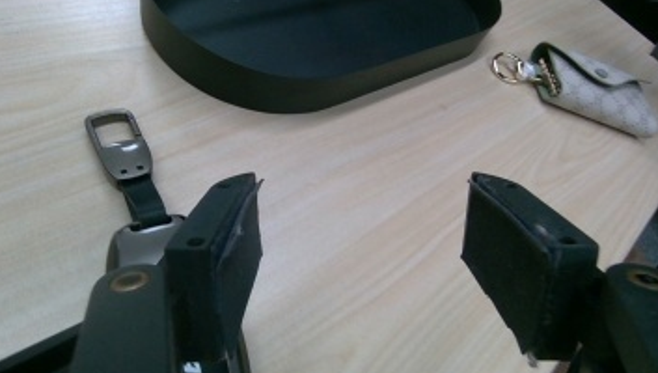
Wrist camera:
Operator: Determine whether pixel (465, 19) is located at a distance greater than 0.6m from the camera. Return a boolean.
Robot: False
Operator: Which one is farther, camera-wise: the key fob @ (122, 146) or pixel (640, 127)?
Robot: Pixel (640, 127), it's more distant.
